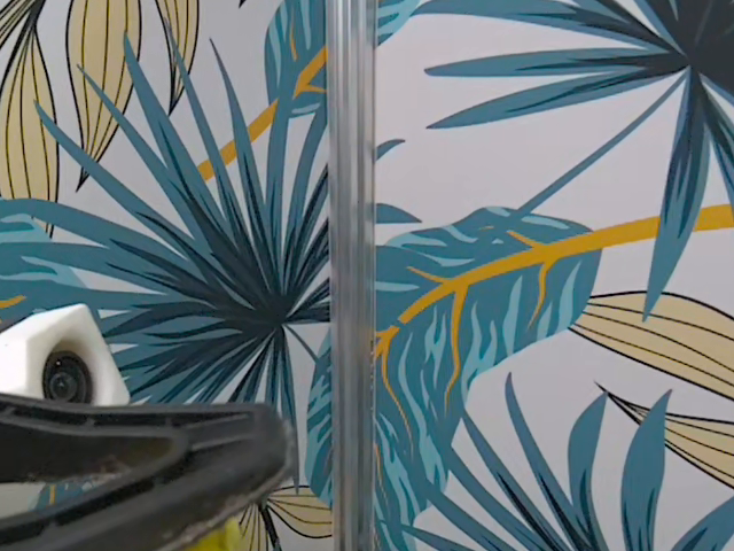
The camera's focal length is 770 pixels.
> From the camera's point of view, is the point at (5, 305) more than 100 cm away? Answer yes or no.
no
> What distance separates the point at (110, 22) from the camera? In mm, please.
606 mm
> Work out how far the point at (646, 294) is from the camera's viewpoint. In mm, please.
626 mm
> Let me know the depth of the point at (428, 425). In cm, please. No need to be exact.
78 cm
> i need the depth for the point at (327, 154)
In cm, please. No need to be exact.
79 cm
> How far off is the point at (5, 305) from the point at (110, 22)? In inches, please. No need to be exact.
9 in
